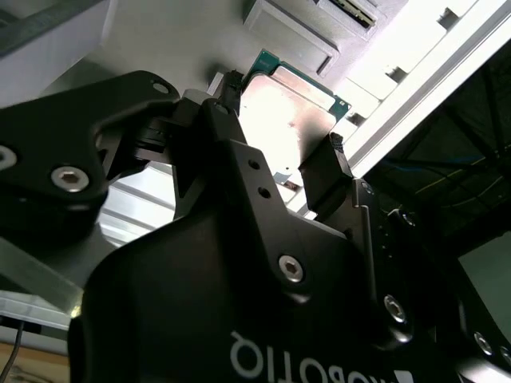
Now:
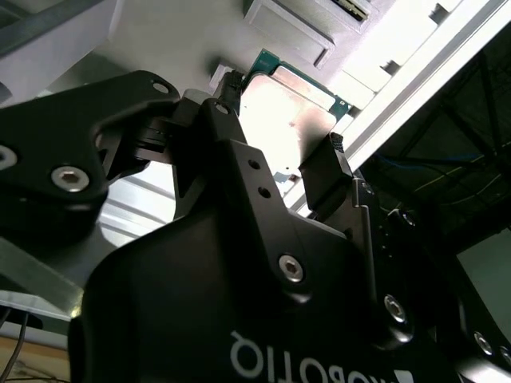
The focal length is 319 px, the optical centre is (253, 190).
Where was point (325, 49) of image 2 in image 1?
[329, 56]
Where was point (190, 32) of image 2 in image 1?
[187, 38]
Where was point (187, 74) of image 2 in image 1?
[184, 81]
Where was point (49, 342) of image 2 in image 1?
[48, 347]
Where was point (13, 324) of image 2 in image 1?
[8, 328]
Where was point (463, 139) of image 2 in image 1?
[464, 141]
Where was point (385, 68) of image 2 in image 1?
[390, 75]
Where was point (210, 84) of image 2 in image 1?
[208, 92]
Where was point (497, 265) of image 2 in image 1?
[498, 268]
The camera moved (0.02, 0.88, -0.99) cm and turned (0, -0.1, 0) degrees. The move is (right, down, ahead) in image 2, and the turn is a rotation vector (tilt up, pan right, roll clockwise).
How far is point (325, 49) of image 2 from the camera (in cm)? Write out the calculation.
In image 1: (329, 56)
Lens distortion: small
Without the rotation = (329, 56) rotated by (0, 0.1, 0) degrees = (330, 56)
Disparity in y = 56 - 49 = 7 px, too small to triangulate
Depth by eye: about 20.1 cm
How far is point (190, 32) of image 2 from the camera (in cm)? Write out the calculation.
In image 1: (187, 38)
Lens distortion: small
Without the rotation = (187, 38) rotated by (0, 0.1, 0) degrees = (188, 38)
Disparity in y = 38 - 32 = 6 px, too small to triangulate
Depth by eye: about 20.4 cm
